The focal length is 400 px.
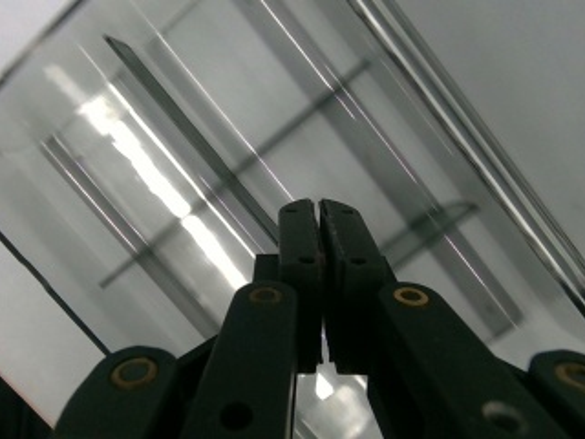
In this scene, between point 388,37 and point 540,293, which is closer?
point 388,37

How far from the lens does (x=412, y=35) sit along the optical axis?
0.144m

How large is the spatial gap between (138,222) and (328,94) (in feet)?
0.297

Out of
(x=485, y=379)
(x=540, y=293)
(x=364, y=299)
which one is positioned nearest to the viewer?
(x=485, y=379)

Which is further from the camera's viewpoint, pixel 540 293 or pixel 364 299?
pixel 540 293

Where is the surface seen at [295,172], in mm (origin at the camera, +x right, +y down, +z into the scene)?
(1, -18, 154)

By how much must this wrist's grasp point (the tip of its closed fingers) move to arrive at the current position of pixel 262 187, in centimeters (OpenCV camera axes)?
(-1.8, -1.9, 4.3)

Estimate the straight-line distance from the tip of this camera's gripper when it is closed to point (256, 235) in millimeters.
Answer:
51

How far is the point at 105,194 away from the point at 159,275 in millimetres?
39

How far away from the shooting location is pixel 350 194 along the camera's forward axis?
156 millimetres

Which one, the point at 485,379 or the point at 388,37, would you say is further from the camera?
the point at 388,37

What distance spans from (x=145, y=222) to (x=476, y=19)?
14.6cm

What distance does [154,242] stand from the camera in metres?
0.161

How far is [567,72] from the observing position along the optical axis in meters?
0.145

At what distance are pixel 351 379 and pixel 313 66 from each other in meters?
0.128

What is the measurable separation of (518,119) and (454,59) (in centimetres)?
3.3

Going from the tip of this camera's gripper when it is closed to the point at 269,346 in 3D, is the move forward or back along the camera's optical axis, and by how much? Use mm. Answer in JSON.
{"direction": "back", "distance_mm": 54}

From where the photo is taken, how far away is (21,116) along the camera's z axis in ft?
0.501

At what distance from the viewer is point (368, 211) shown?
157 millimetres

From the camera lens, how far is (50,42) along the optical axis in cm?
14.7

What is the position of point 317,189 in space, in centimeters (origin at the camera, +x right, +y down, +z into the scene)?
(1.0, -1.2, 15.6)

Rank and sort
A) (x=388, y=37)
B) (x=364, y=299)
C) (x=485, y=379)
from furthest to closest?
(x=388, y=37) → (x=364, y=299) → (x=485, y=379)

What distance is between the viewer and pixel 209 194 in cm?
15.7

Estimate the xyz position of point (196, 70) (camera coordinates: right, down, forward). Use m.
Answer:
(-0.036, -0.056, 0.148)

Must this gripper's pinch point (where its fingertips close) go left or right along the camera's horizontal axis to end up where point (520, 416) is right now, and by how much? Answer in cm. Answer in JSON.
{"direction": "right", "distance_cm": 2.1}

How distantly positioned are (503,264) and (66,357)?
0.190 m

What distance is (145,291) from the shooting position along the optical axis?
0.544 ft
